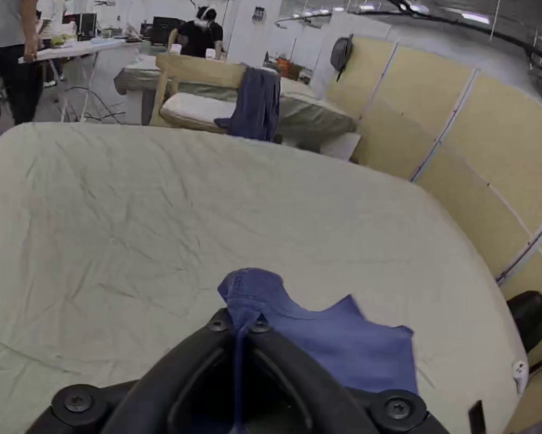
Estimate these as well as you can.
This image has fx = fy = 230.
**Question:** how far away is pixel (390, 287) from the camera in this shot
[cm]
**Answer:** 48.3 cm

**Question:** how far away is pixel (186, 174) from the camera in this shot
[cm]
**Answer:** 52.6 cm

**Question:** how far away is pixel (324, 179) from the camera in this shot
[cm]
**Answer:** 74.3 cm

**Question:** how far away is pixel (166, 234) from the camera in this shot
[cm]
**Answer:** 38.4 cm

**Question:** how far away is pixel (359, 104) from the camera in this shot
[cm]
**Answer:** 223.3 cm

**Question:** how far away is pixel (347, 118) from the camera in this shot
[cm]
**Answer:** 183.0 cm

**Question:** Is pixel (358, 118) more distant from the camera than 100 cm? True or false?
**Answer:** True

